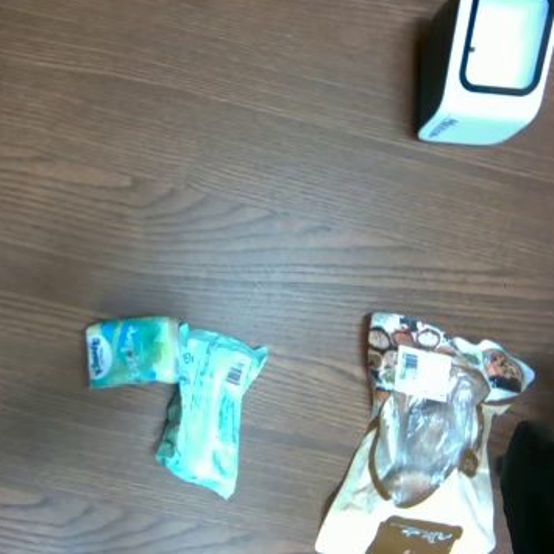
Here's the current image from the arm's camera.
1. Is the white label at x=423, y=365 less wide than 1in?
no
2. left or right: which way must the white label shift to be centred horizontally in the frame?
left
